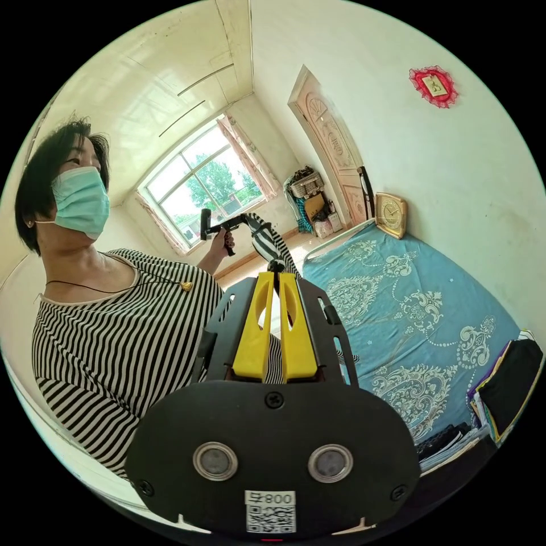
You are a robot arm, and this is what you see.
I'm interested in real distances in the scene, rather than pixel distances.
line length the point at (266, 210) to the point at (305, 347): 3.02 metres.
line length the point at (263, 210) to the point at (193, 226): 1.59 metres.
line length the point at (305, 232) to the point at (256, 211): 0.99 metres.
